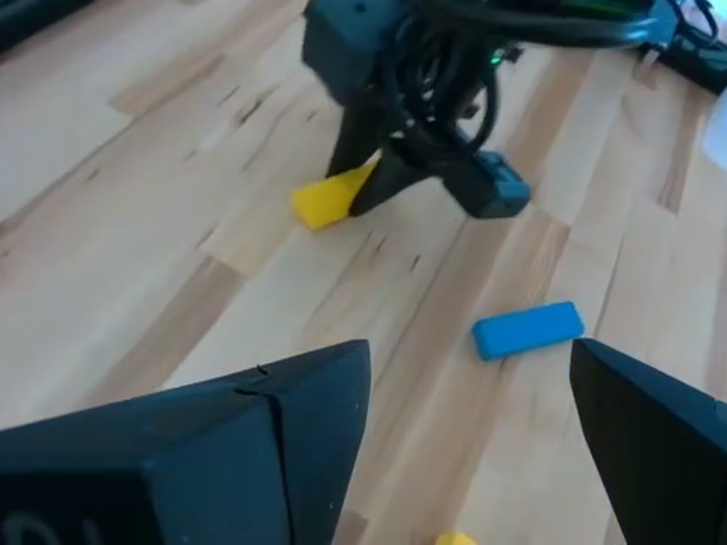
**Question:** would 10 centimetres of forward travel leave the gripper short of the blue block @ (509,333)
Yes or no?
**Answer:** yes

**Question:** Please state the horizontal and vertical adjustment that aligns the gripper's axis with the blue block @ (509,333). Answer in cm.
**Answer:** right: 4.4 centimetres / down: 8.8 centimetres

